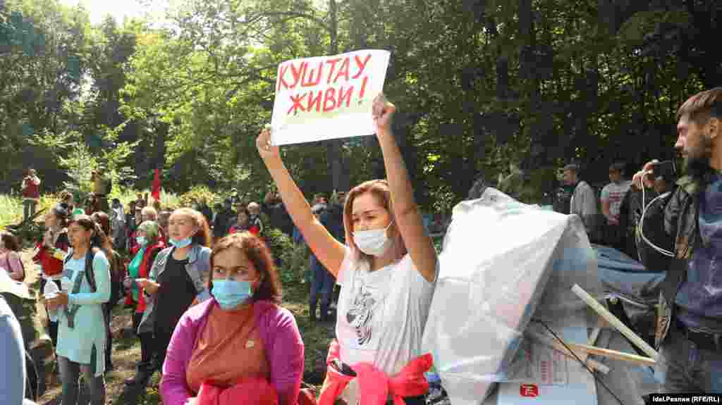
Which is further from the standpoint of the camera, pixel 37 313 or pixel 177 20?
pixel 177 20

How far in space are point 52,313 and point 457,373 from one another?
393 cm

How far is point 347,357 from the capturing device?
282 cm

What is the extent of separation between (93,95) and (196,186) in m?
17.1

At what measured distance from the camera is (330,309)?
10.3 m

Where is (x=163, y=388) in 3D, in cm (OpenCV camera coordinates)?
(-92, 86, 296)

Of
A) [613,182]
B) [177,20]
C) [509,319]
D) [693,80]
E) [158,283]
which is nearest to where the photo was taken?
[509,319]

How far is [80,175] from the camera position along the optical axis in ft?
87.8

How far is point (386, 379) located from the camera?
2658mm

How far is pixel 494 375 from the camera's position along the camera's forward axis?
273cm

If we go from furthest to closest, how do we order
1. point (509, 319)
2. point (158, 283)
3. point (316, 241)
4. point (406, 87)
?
point (406, 87)
point (158, 283)
point (316, 241)
point (509, 319)

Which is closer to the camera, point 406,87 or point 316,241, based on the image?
point 316,241

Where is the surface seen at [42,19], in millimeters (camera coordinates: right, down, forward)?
(-24066, -13859, 48250)

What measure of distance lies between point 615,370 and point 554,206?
754 centimetres

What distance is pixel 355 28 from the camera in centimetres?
1819

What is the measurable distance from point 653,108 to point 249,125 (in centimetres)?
1385

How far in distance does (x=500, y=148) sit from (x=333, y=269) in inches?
417

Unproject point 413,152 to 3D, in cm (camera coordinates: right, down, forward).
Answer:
(165, -157, 2006)

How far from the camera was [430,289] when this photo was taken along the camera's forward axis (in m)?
2.80

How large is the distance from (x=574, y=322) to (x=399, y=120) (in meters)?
14.9

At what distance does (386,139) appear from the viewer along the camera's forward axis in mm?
2768

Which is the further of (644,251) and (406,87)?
(406,87)

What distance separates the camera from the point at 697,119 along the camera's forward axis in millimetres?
2758
